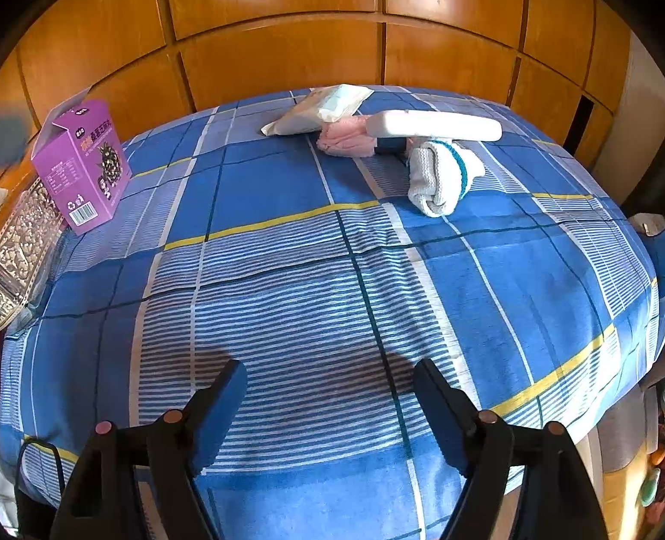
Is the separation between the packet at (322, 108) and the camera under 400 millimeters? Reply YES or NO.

YES

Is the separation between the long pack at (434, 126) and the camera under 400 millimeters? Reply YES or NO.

YES

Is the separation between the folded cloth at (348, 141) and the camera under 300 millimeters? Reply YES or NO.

YES

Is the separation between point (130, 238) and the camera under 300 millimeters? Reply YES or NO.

YES

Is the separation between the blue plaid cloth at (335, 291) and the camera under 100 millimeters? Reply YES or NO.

NO

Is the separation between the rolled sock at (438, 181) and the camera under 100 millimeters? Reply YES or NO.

NO

